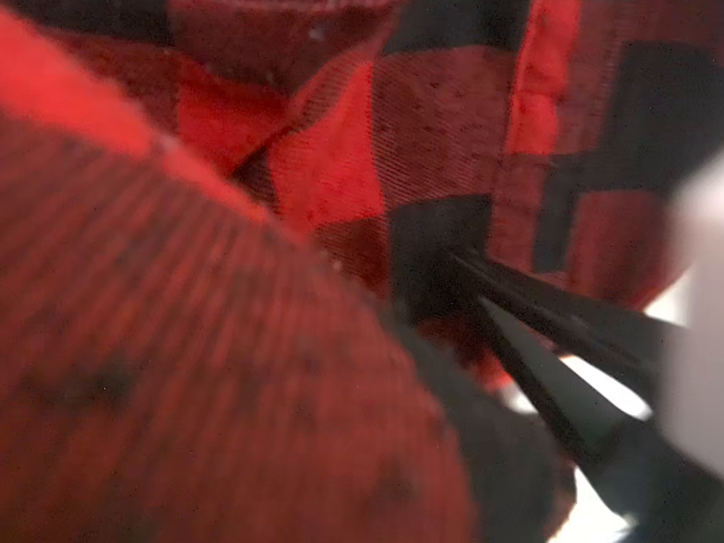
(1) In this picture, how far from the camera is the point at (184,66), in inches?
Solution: Approximately 3 in.
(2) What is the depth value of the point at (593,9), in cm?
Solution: About 11 cm from the camera.
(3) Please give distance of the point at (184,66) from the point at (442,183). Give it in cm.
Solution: I get 7 cm.
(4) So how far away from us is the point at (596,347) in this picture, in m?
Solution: I'd estimate 0.11 m.
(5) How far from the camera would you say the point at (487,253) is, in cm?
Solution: About 14 cm from the camera.
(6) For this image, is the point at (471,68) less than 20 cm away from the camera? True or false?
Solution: true
